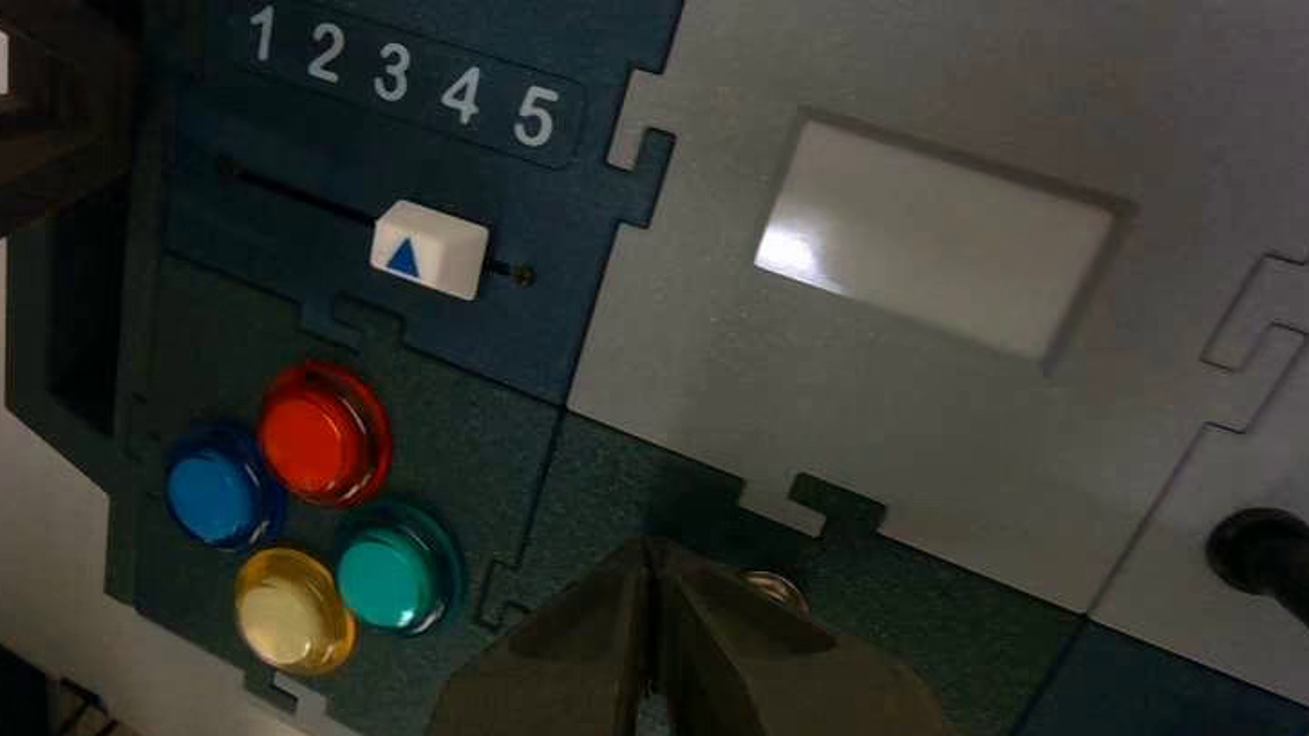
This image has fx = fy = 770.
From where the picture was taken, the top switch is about 5 in away.
